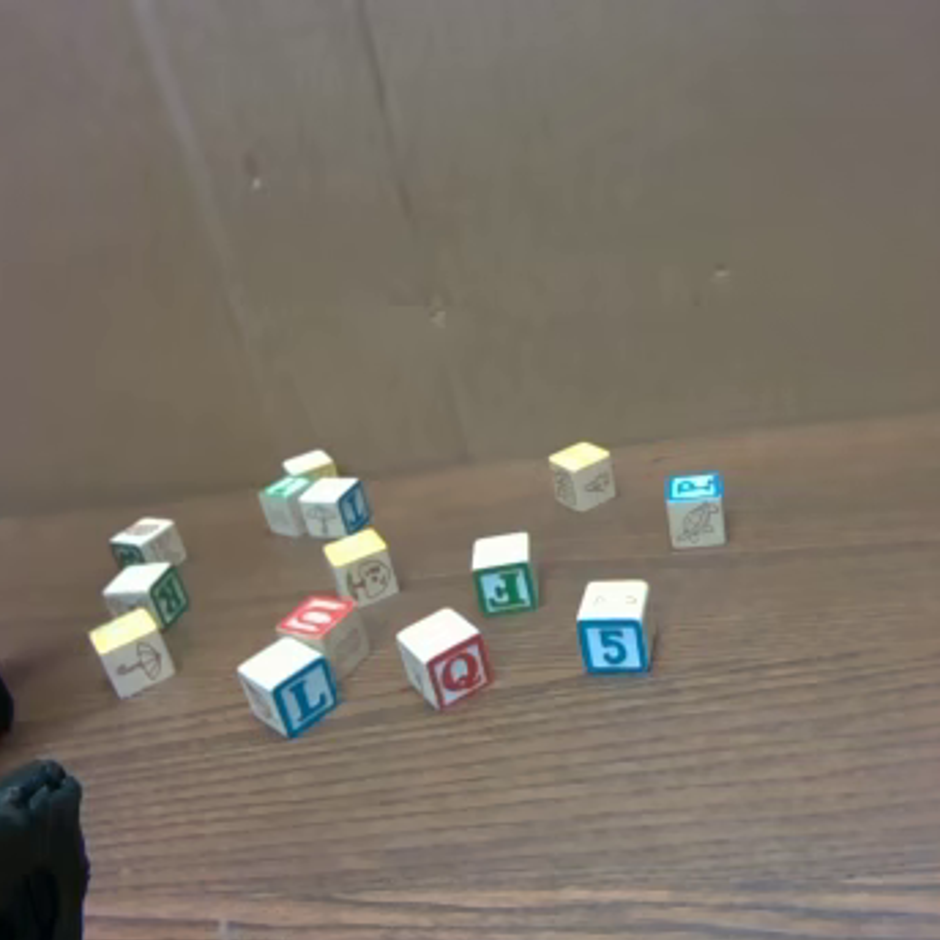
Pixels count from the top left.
**If we keep only the pixel columns to the right of the blue-marked cube at (618, 629)'s center, is the acorn-marked cube at (441, 646)'s center kept?**
No.

**If this photo were flipped vertically, would the acorn-marked cube at (441, 646) appear on the left or right side of the gripper?**
Left.

**Reading the image from its top edge downward, does the yellow-faced cube at (583, 468) come before the blue-marked cube at (618, 629)?**
Yes.

**Would pulling the blue-marked cube at (618, 629) to the right bring it closer to the centre of the photo?**
No.

